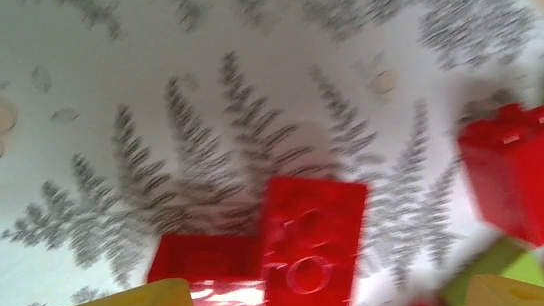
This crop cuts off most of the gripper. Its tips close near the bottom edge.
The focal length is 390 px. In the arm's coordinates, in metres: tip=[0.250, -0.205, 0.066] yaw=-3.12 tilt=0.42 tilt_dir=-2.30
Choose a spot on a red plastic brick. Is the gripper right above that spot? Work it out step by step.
Red plastic brick: pixel (312, 216)
Going straight down, the gripper lands at: (300, 246)
Offset right in the image: about 0.003 m
Offset up in the image: about 0.009 m
Image right, in the arm's axes = (cos(yaw), sin(yaw)) = (cos(-3.12), sin(-3.12)) = (-1.000, -0.022)
Image up, in the arm's axes = (-sin(yaw), cos(yaw)) = (0.022, -1.000)
Move = offset right * image right + offset up * image up = 0.003 * (-1.000, -0.022) + 0.009 * (0.022, -1.000) = (-0.003, -0.009) m
Goal = tip + move = (0.250, -0.205) + (-0.003, -0.009) = (0.247, -0.214) m
Distance to move = sqrt((-0.003)^2 + (-0.009)^2) = 0.009 m
Lined up (within 0.02 m)? 0.009 < 0.02, so yes
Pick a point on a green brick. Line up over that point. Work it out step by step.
Green brick: pixel (505, 260)
Going straight down, the gripper lands at: (300, 246)
Offset right in the image: about 0.088 m
Offset up in the image: about -0.022 m
Image right, in the arm's axes = (cos(yaw), sin(yaw)) = (cos(-3.12), sin(-3.12)) = (-1.000, -0.022)
Image up, in the arm's axes = (-sin(yaw), cos(yaw)) = (0.022, -1.000)
Move = offset right * image right + offset up * image up = 0.088 * (-1.000, -0.022) + (-0.022) * (0.022, -1.000) = (-0.088, 0.020) m
Goal = tip + move = (0.250, -0.205) + (-0.088, 0.020) = (0.162, -0.185) m
Distance to move = sqrt((-0.088)^2 + 0.020^2) = 0.090 m
Already lined up (within 0.02 m)? 0.090 >= 0.02, so no
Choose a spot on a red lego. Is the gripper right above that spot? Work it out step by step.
Red lego: pixel (523, 156)
Going straight down, the gripper lands at: (300, 246)
Offset right in the image: about 0.072 m
Offset up in the image: about 0.026 m
Image right, in the arm's axes = (cos(yaw), sin(yaw)) = (cos(-3.12), sin(-3.12)) = (-1.000, -0.022)
Image up, in the arm's axes = (-sin(yaw), cos(yaw)) = (0.022, -1.000)
Move = offset right * image right + offset up * image up = 0.072 * (-1.000, -0.022) + 0.026 * (0.022, -1.000) = (-0.071, -0.028) m
Goal = tip + move = (0.250, -0.205) + (-0.071, -0.028) = (0.179, -0.233) m
Distance to move = sqrt((-0.071)^2 + (-0.028)^2) = 0.076 m
Lined up (within 0.02 m)? 0.076 >= 0.02, so no
